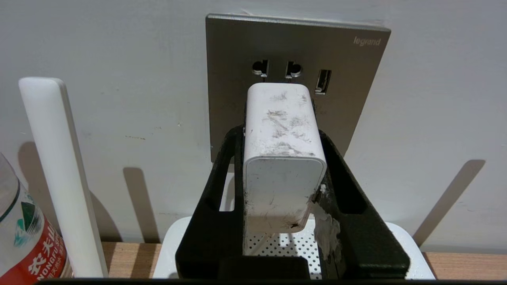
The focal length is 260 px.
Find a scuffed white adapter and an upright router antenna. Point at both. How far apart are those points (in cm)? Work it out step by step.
Scuffed white adapter: pixel (281, 158), depth: about 8.8 cm
Upright router antenna: pixel (60, 178), depth: about 10.0 cm
Difference across the image: about 8.6 cm
Depth difference = 10.0 - 8.8 = 1.2 cm
Straight-line distance = sqrt(difference across the image^2 + depth difference^2) = sqrt(8.6^2 + 1.2^2) = 8.7 cm
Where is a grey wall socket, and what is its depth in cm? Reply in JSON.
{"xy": [229, 79], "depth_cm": 13.1}
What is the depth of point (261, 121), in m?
0.099
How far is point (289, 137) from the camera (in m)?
0.094
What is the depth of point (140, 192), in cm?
19.6
